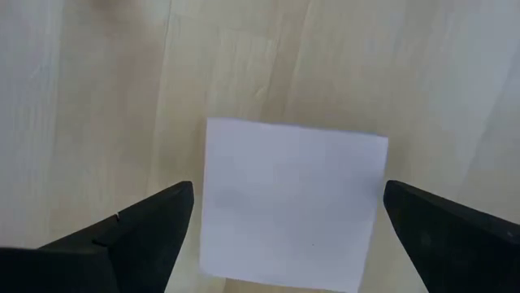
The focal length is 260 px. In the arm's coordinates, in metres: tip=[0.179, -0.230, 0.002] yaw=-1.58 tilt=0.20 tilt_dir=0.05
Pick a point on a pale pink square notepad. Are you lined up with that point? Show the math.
Pale pink square notepad: pixel (292, 203)
Spot straight below the gripper: (286, 195)
Gap right in the image ≈ 0.003 m
Gap up in the image ≈ -0.004 m
Image right, in the arm's axes = (cos(yaw), sin(yaw)) = (cos(-1.58), sin(-1.58)) = (-0.009, -1.000)
Image up, in the arm's axes = (-sin(yaw), cos(yaw)) = (1.000, -0.009)
Move = gap right × image right + gap up × image up = 0.003 × (-0.009, -1.000) + (-0.004) × (1.000, -0.009) = (-0.004, -0.003) m
New position = tip + move = (0.179, -0.230) + (-0.004, -0.003) = (0.175, -0.233) m
Length of the move = √((-0.004)² + (-0.003)²) = 0.005 m
Lined up (within 0.02 m)? 0.005 < 0.02, so yes
